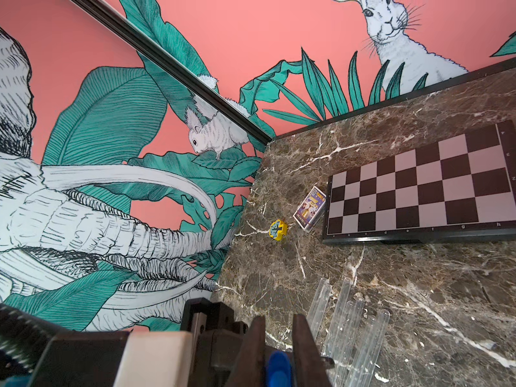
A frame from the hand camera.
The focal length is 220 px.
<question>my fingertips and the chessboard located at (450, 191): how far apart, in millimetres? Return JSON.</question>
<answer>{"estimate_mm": 322}</answer>
